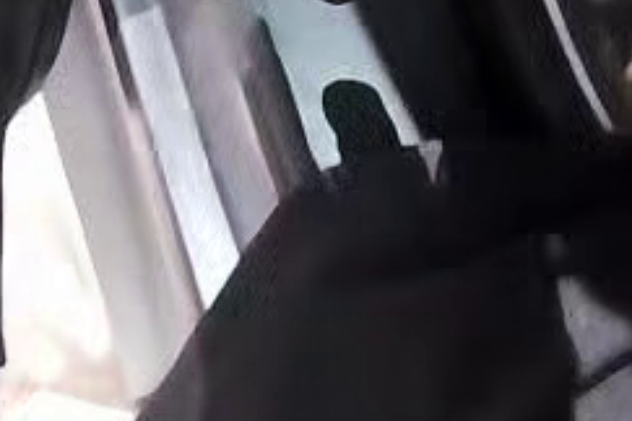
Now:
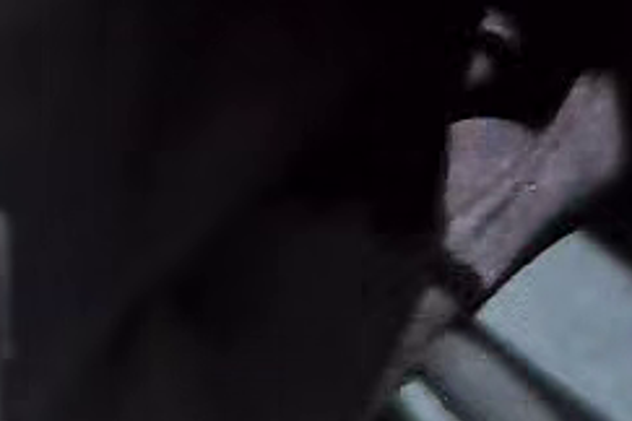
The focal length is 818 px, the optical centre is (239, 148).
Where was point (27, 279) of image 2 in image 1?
on the gripper
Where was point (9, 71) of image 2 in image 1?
on the gripper
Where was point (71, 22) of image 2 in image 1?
on the gripper
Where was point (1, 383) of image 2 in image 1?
on the gripper
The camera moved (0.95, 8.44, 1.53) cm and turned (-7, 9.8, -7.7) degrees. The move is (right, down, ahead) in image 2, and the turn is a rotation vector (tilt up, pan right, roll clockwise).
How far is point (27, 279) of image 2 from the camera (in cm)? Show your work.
In image 1: it moves with the camera, so can't triangulate
Estimated depth ≈ 8.3 cm
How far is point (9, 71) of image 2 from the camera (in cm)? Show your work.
In image 1: it moves with the camera, so can't triangulate
Estimated depth ≈ 6.3 cm
